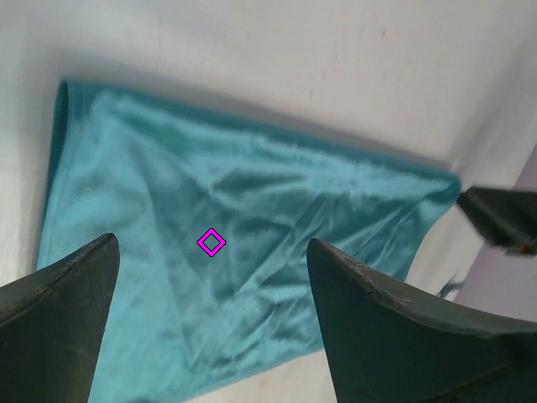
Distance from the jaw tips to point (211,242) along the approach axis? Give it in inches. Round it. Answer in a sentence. Looking down the gripper's axis, the fingertips are behind point (211,242) by 2 inches.
